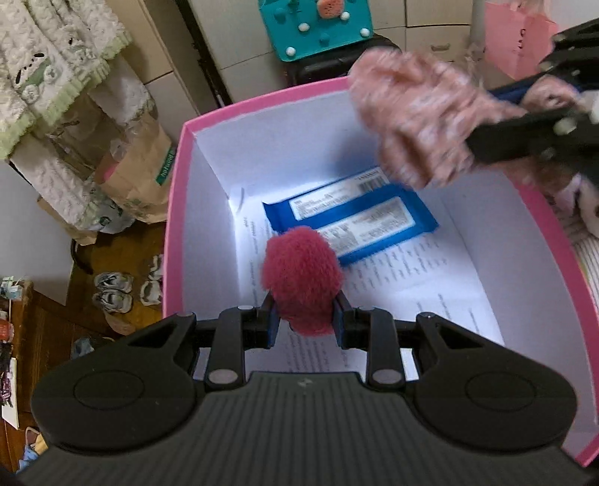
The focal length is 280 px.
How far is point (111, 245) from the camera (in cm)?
120.5
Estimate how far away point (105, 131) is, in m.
0.908
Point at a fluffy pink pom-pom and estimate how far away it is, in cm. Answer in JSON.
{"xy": [301, 276], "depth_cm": 13.7}
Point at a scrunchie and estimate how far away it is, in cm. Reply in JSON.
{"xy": [419, 116], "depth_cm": 9.3}
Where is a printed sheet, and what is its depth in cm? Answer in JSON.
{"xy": [430, 276], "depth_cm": 21.5}
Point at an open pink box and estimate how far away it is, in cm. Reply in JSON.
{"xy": [176, 209], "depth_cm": 15.9}
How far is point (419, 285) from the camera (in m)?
0.214
